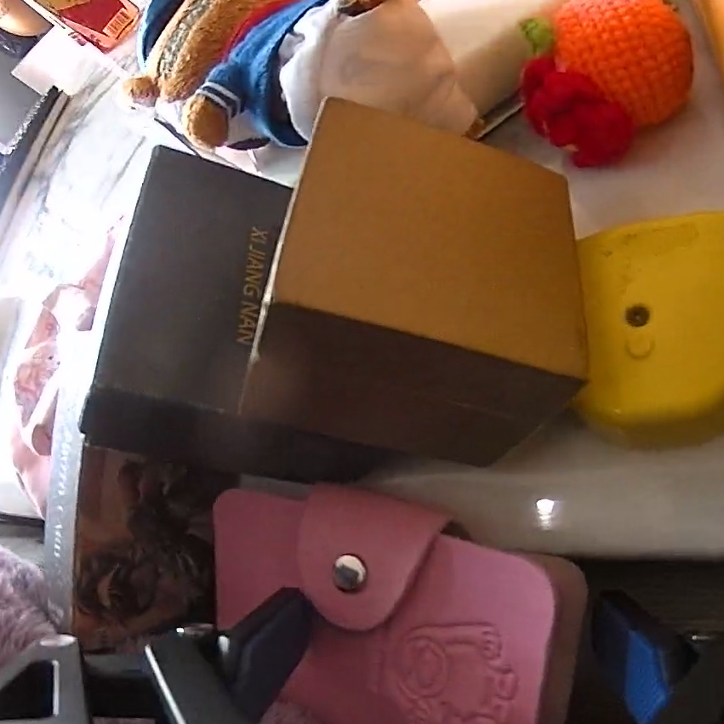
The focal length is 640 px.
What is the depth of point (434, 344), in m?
0.106
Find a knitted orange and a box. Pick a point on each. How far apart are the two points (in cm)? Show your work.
Knitted orange: at (620, 36), depth ≈ 13.5 cm
Box: at (421, 323), depth ≈ 10.4 cm
Gap in the image plane ≈ 9.8 cm
Depth gap = 13.5 − 10.4 = 3.1 cm
Straight-line distance = √(gap in the image plane² + depth gap²) = √(9.8² + 3.1²) = 10.3 cm
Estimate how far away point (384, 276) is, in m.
0.104
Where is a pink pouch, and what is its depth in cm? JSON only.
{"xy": [450, 654], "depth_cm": 13.8}
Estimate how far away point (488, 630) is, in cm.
13.4
